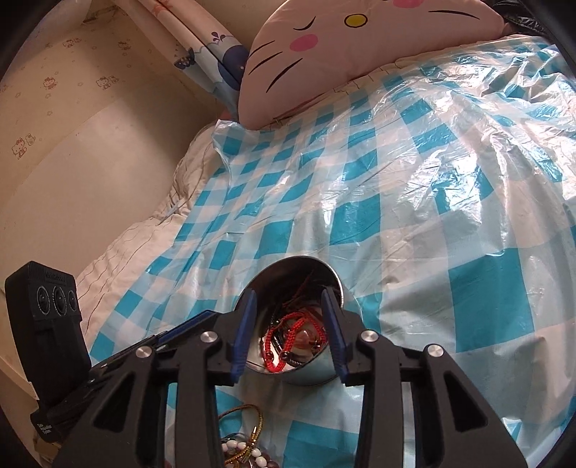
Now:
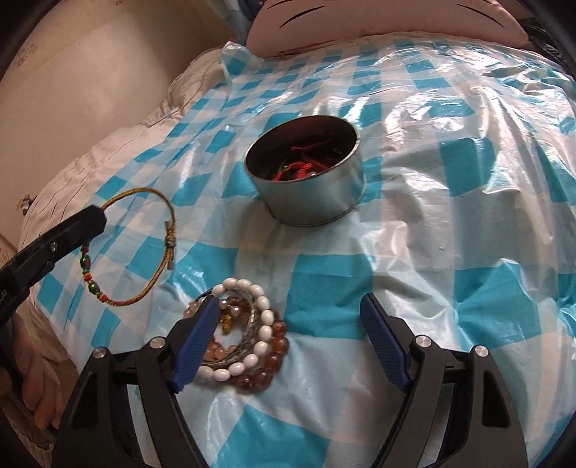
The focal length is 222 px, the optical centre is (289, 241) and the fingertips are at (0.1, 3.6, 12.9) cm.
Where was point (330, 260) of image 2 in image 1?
[319, 431]
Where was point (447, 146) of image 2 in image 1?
[460, 276]
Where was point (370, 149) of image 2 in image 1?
[368, 281]
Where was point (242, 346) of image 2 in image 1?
out of view
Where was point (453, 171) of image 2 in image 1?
[465, 314]
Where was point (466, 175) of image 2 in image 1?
[479, 324]
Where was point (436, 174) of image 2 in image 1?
[443, 320]
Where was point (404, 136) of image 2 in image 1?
[408, 255]
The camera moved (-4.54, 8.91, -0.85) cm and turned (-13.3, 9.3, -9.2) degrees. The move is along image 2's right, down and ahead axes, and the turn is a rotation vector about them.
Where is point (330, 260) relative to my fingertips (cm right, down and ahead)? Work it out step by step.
Match in image 1: (319, 431)
Lens distortion: too large to triangulate
Depth by eye ≈ 14.5 cm
Right of the camera = (x − centre x) × depth ÷ focal length = (330 − 289) × 14.5 ÷ 222 = 2.7 cm
Down from the camera = (y − centre y) × depth ÷ focal length = (260 − 241) × 14.5 ÷ 222 = 1.2 cm
From the fingertips = (right, down, depth) − fingertips = (2.7, 1.2, 14.5) − (0.1, 3.6, 12.9) = (2.6, -2.4, 1.6) cm
Would the fingertips close on that exact spot? no
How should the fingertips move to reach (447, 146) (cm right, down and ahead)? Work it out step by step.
Match in image 1: (460, 276)
Lens distortion: too large to triangulate
Depth by eye ≈ 13.8 cm
Right of the camera ≈ 13.3 cm
Down from the camera ≈ -8.0 cm
From the fingertips = (right, down, depth) − fingertips = (13.3, -8.0, 13.8) − (0.1, 3.6, 12.9) = (13.2, -11.6, 0.9) cm
Would the fingertips close on that exact spot? no
